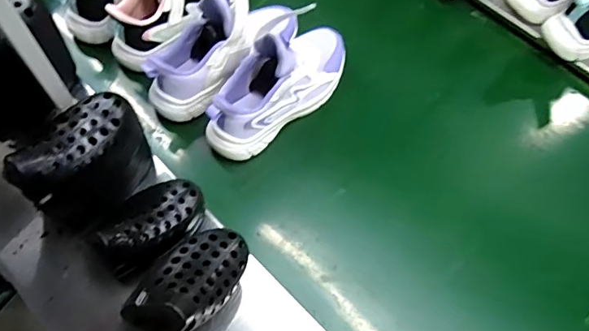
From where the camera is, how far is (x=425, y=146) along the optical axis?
667mm

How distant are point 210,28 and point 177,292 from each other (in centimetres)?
37.9

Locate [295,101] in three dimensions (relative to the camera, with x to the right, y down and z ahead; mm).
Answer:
(0, -91, 659)

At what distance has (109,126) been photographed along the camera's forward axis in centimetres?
49.1

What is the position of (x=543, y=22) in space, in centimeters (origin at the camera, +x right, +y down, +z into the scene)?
(38.3, -22.1, 74.8)

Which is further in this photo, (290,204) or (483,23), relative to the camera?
(483,23)

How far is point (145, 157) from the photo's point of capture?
1.967 ft

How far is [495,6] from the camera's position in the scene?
78.4cm

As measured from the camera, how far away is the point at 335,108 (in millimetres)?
700

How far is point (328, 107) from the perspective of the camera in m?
0.70

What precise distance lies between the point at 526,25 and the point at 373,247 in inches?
17.62

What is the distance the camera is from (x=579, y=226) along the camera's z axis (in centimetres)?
63.9

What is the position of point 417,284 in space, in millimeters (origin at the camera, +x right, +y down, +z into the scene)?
(156, 152, 599)

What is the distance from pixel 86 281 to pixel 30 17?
32.3 centimetres

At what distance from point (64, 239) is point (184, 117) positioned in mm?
234

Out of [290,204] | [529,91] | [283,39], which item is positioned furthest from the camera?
[529,91]

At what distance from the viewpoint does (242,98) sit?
2.214ft

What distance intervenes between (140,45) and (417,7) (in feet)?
1.59

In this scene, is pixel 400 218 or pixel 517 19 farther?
pixel 517 19

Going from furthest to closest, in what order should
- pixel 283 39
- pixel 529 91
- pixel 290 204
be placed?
pixel 529 91
pixel 290 204
pixel 283 39

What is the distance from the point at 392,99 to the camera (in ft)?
2.29

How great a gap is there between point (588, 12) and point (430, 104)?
0.796ft

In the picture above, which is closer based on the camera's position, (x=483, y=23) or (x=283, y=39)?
(x=283, y=39)
